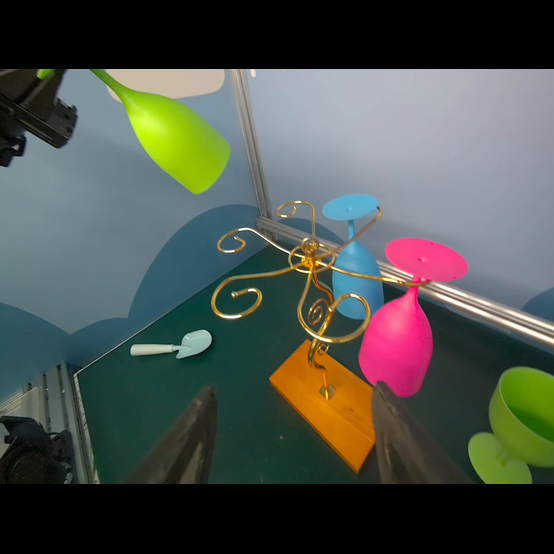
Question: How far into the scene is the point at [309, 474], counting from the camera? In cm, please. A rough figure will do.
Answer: Seen from the camera, the point at [309, 474] lies at a depth of 41 cm.

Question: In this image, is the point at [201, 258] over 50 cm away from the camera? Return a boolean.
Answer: true

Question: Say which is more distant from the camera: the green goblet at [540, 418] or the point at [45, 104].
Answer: Between the point at [45, 104] and the green goblet at [540, 418], the one that lies farther from the camera is the green goblet at [540, 418].

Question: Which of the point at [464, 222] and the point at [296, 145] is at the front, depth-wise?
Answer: In the comparison between the point at [464, 222] and the point at [296, 145], the closer to the camera is the point at [464, 222].

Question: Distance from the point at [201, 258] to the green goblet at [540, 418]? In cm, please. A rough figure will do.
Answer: As the crow flies, the green goblet at [540, 418] to the point at [201, 258] is 85 cm.

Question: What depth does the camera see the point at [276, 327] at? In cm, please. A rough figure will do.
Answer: The camera sees the point at [276, 327] at a depth of 66 cm.

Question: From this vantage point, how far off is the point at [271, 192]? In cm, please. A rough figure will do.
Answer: The image puts the point at [271, 192] at a depth of 89 cm.

